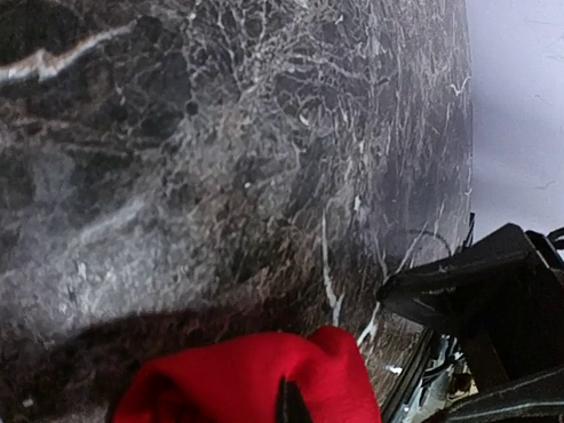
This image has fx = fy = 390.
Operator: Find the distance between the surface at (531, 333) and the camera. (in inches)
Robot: Its depth is about 6.1 in.
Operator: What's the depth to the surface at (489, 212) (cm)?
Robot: 61.1 cm or so.
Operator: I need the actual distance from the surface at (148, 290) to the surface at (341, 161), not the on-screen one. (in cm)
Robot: The distance is about 9.6 cm.
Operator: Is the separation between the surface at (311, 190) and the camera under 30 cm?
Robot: yes
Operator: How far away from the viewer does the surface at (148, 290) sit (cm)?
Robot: Roughly 8.0 cm from the viewpoint.
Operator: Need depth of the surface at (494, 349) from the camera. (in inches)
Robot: Estimated at 6.8 in.
